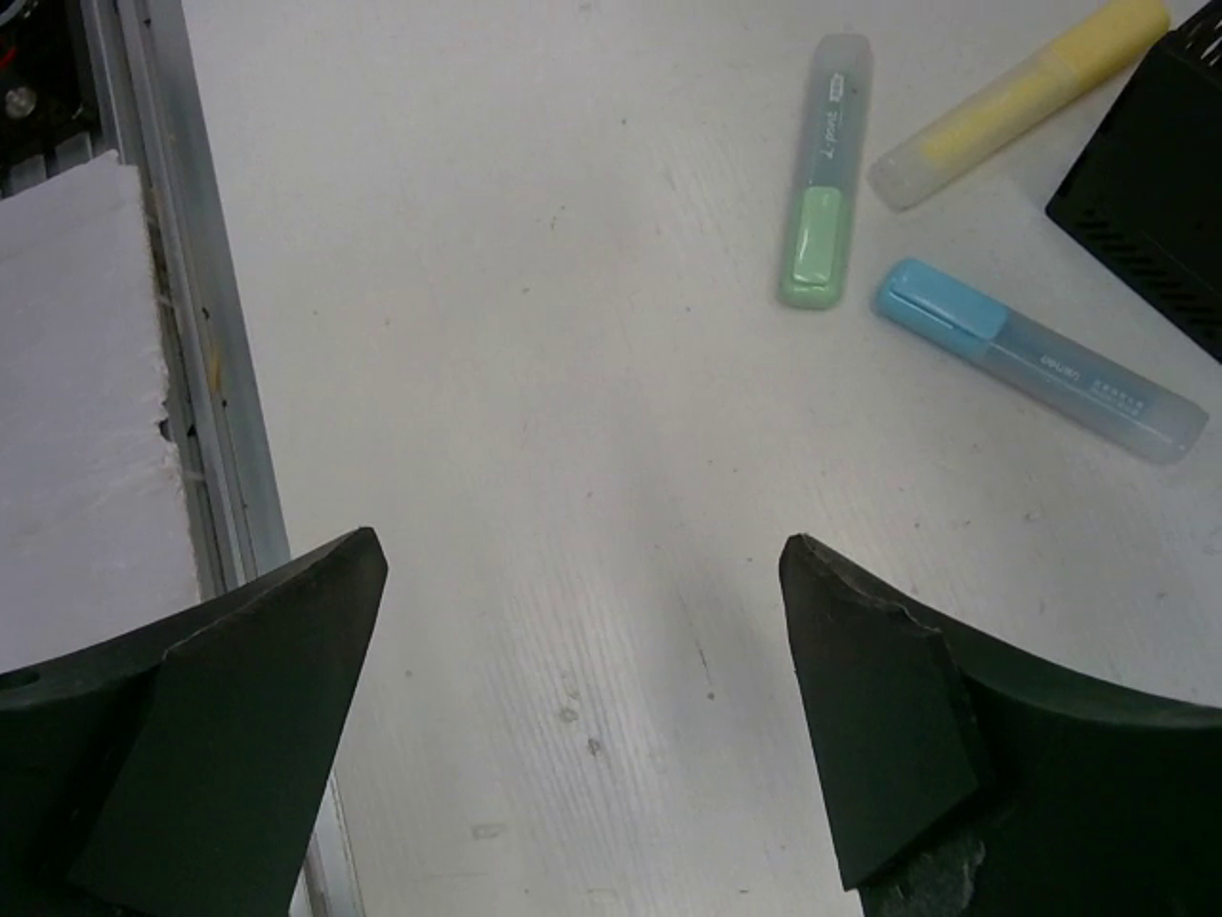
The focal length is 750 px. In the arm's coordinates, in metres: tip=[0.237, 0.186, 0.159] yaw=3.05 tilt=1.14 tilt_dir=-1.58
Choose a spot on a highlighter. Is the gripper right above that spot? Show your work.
Highlighter: pixel (1110, 39)
Going straight down, the gripper lands at: (663, 602)
Offset right in the image ~ 0.174 m
Offset up in the image ~ 0.206 m
Image right, in the arm's axes = (cos(yaw), sin(yaw)) = (cos(3.05), sin(3.05)) = (-0.996, 0.091)
Image up, in the arm's axes = (-sin(yaw), cos(yaw)) = (-0.091, -0.996)
Move = offset right * image right + offset up * image up = 0.174 * (-0.996, 0.091) + 0.206 * (-0.091, -0.996) = (-0.192, -0.189) m
Target = tip + move = (0.237, 0.186) + (-0.192, -0.189) = (0.045, -0.003) m
Length of the move = sqrt((-0.192)**2 + (-0.189)**2) = 0.269 m
Lined up (within 0.02 m)? 0.269 >= 0.02, so no
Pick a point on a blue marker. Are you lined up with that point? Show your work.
Blue marker: pixel (1110, 400)
Going straight down, the gripper lands at: (663, 602)
Offset right in the image ~ 0.159 m
Offset up in the image ~ 0.067 m
Image right, in the arm's axes = (cos(yaw), sin(yaw)) = (cos(3.05), sin(3.05)) = (-0.996, 0.091)
Image up, in the arm's axes = (-sin(yaw), cos(yaw)) = (-0.091, -0.996)
Move = offset right * image right + offset up * image up = 0.159 * (-0.996, 0.091) + 0.067 * (-0.091, -0.996) = (-0.164, -0.052) m
Target = tip + move = (0.237, 0.186) + (-0.164, -0.052) = (0.073, 0.134) m
Length of the move = sqrt((-0.164)**2 + (-0.052)**2) = 0.172 m
Lined up (within 0.02 m)? 0.172 >= 0.02, so no
